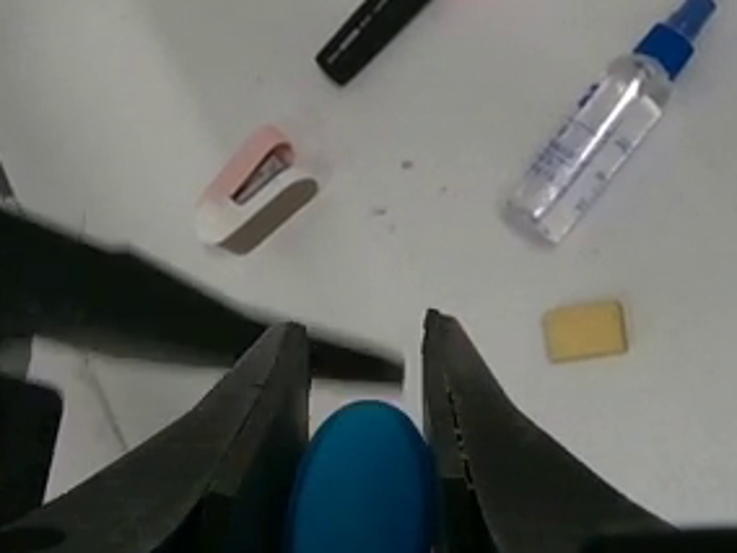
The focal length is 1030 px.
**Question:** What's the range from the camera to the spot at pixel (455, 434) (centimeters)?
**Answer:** ~10.2 centimeters

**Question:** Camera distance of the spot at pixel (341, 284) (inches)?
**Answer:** ~20.2 inches

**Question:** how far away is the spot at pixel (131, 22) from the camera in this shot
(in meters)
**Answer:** ~0.609 meters

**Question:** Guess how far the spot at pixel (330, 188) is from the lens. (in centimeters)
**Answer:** ~52.6 centimeters

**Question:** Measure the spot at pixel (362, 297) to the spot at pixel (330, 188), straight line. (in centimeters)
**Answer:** ~6.1 centimeters

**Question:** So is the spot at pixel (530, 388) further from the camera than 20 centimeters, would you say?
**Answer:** yes

